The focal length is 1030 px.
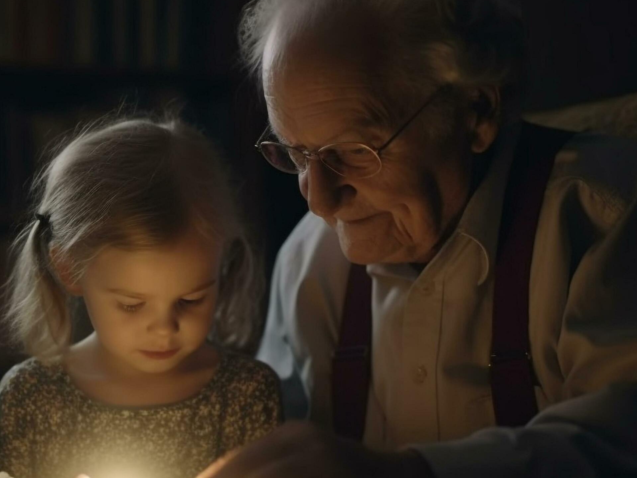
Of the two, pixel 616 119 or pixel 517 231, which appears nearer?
pixel 517 231

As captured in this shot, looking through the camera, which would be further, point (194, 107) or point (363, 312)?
point (194, 107)

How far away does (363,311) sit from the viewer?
4.29ft

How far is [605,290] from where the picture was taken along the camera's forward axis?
107cm

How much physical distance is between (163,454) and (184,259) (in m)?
0.26

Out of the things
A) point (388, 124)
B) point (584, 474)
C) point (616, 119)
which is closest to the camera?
point (584, 474)

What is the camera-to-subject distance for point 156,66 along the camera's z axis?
2730mm

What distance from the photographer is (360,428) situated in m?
1.28

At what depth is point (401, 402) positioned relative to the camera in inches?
48.6

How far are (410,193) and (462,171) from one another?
8cm

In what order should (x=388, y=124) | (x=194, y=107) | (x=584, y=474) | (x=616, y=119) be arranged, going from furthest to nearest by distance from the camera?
(x=194, y=107) > (x=616, y=119) > (x=388, y=124) > (x=584, y=474)

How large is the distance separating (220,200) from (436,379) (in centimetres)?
35

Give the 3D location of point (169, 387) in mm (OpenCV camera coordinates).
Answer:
(-186, 185, 1272)

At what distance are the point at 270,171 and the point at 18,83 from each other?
698mm

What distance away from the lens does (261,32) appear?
1.28 m

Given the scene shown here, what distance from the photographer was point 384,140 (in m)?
1.14

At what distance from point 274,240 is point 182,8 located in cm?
69

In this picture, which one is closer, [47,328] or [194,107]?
[47,328]

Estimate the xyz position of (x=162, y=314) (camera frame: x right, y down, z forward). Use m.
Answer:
(-0.18, 0.09, 1.16)

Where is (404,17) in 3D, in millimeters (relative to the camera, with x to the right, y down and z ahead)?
(92, -236, 1119)

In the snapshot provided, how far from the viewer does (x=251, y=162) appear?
2708 mm

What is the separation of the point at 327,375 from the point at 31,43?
1.60 meters

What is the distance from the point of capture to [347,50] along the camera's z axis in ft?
3.64
